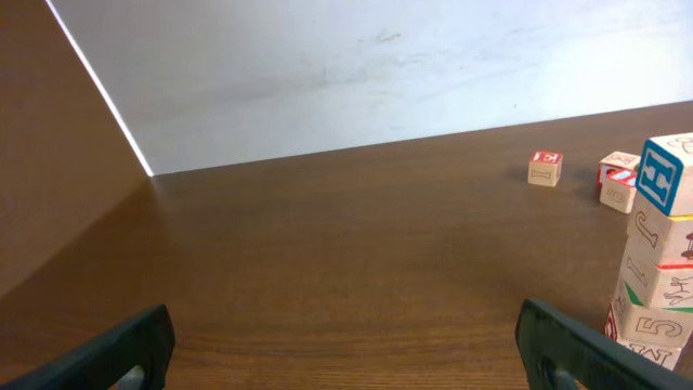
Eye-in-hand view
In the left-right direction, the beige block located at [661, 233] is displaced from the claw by 15.3cm to the right.
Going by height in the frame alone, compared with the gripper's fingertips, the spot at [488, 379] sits lower.
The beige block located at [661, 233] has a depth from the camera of 17.0cm.
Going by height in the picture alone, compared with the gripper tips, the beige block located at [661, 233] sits higher.
